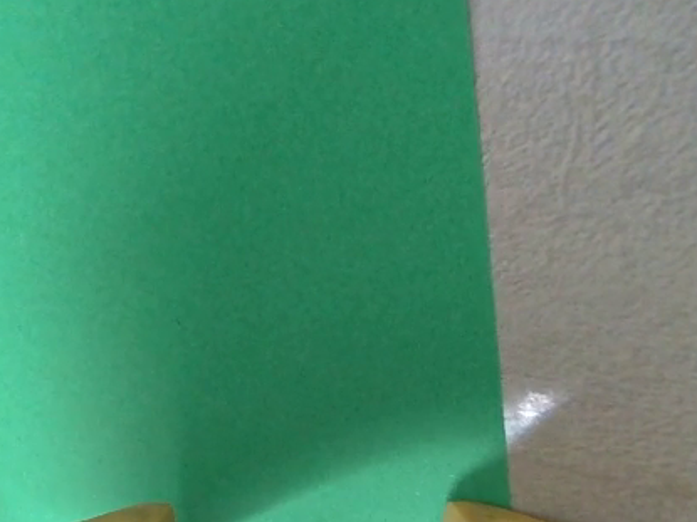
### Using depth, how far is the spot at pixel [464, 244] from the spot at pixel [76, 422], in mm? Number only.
87

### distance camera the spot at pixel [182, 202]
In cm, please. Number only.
8.9

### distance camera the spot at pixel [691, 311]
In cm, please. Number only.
6.7

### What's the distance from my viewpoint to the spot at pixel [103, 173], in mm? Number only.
94

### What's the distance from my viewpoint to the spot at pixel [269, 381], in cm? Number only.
9.4

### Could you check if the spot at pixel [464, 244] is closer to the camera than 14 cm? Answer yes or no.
yes

